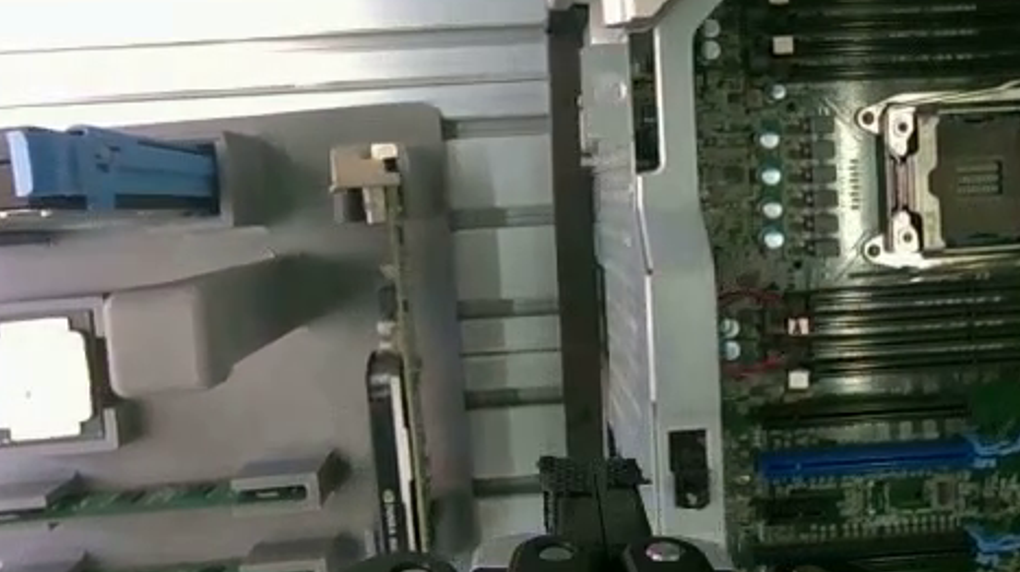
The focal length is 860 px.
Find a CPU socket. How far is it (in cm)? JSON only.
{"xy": [977, 162], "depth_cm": 36.5}
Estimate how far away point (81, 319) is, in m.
0.353
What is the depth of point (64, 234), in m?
0.362
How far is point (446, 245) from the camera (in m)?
0.373
